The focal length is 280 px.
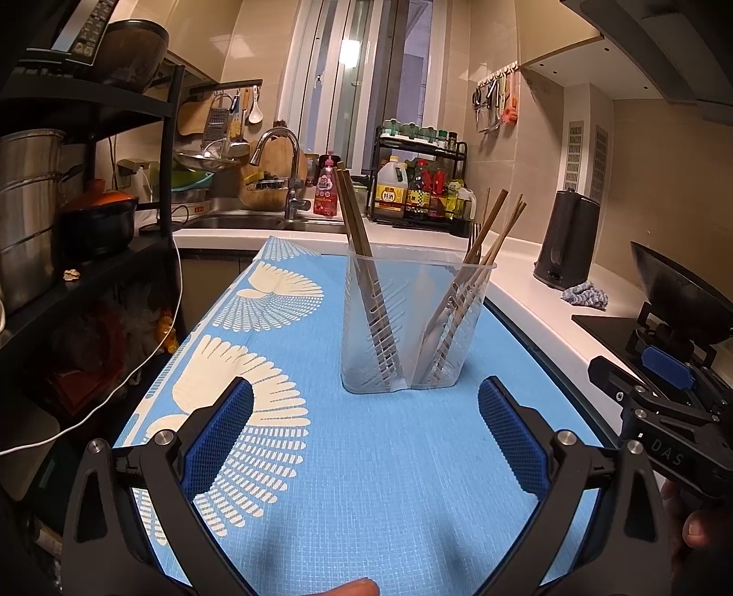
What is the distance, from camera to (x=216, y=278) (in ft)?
2.41

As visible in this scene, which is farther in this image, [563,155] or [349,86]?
[349,86]

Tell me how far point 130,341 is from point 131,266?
249 millimetres

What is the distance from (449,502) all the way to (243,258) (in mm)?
733

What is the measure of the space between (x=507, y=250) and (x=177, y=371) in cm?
98.5

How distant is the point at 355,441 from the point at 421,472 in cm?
6.7

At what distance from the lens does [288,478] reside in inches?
7.46

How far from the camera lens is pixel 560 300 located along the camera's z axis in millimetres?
518

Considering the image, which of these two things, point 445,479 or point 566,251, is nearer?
point 445,479

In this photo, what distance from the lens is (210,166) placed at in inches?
36.28

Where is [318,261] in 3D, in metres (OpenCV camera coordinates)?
(-0.115, -0.087, 0.655)

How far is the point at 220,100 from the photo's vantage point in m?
0.96

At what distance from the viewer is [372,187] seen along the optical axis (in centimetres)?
112.4

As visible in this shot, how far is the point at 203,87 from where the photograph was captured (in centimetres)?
91.1

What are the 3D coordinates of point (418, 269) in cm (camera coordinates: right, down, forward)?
(4.7, -2.7, 25.5)

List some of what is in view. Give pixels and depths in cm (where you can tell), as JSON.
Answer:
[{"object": "clear plastic utensil holder", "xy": [412, 330]}, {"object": "blue mat", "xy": [376, 482], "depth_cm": 19.7}]

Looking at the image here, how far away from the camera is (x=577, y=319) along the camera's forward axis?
40.7 cm
